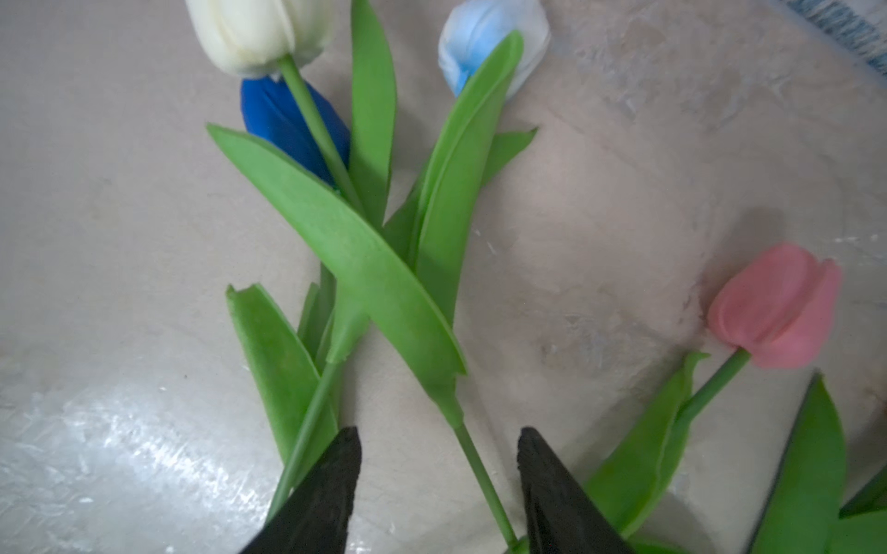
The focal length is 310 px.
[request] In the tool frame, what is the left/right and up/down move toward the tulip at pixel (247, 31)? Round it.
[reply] Left: 5cm, up: 10cm
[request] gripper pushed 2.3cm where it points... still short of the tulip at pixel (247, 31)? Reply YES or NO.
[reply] YES
